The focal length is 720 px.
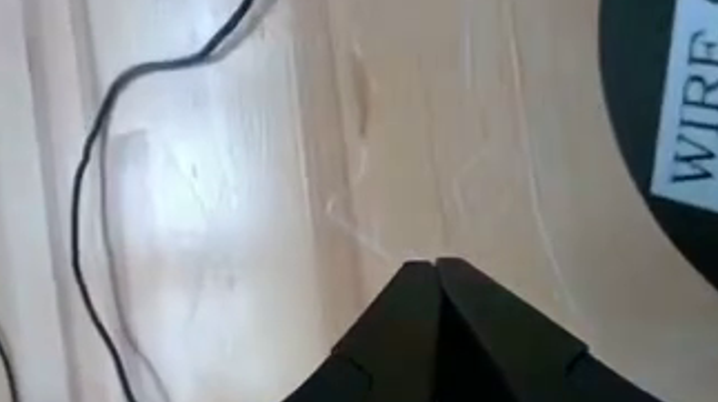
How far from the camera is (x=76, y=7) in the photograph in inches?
9.58

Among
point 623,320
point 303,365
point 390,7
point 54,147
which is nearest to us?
point 623,320

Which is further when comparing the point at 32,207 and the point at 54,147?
the point at 32,207

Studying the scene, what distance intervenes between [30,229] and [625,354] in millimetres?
251

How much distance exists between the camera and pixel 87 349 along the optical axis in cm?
26.6

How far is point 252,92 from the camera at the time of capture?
0.179 m

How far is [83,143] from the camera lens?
0.250 meters

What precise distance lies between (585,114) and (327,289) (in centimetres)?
7.6

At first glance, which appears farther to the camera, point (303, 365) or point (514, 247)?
point (303, 365)

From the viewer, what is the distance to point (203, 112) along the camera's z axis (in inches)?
7.69

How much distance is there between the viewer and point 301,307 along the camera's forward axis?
0.175 m

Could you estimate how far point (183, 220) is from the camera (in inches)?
8.23

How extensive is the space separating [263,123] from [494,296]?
4.17 inches

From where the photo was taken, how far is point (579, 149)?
11.9 cm

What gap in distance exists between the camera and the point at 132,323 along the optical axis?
238 mm

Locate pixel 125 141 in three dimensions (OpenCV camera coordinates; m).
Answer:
(-0.075, -0.019, 0.229)

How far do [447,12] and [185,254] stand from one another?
11.3 cm

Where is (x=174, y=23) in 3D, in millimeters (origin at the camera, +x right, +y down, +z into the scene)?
(-53, -51, 201)

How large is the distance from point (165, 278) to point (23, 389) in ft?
0.472

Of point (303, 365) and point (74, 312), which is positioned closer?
point (303, 365)

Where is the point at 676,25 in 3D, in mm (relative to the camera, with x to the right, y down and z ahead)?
(33, -19, 75)

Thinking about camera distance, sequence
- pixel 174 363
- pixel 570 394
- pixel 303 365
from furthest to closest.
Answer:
pixel 174 363 > pixel 303 365 > pixel 570 394

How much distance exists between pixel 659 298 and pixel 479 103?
0.149 ft
